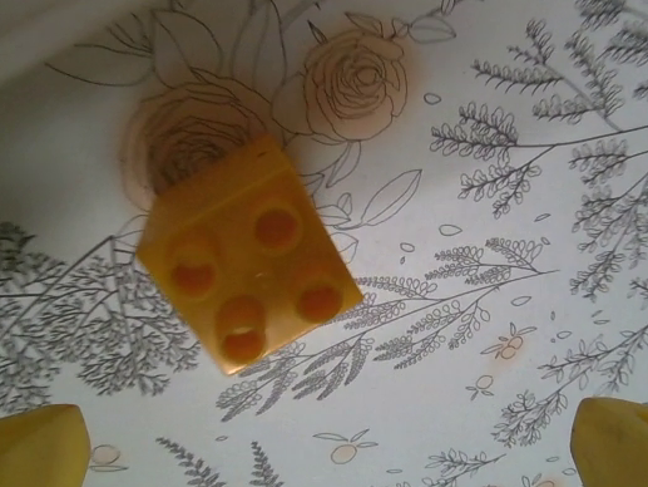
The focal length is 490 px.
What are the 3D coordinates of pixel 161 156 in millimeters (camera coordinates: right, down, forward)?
(-39, -21, 115)

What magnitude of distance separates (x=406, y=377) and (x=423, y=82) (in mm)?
89

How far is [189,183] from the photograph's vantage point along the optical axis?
0.113 m

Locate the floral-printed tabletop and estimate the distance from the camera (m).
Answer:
(517, 257), 0.148 m

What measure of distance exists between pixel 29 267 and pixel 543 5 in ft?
0.470

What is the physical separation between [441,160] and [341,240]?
0.113ft

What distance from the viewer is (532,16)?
12.3 cm

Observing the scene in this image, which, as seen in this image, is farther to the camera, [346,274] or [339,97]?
[339,97]

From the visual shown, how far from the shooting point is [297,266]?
0.295 ft

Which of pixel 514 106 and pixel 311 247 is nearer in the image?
pixel 311 247

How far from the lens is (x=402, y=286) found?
0.142 m

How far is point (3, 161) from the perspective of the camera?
0.109 m

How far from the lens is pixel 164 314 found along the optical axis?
0.426ft

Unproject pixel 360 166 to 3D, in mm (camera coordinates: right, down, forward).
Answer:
(9, -20, 127)

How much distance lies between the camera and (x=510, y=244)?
0.145 m

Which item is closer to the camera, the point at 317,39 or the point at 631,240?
the point at 317,39

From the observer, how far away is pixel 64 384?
0.131 meters

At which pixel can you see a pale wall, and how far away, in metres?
(29, 18), 0.100 metres

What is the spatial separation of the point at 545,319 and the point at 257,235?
11.4cm
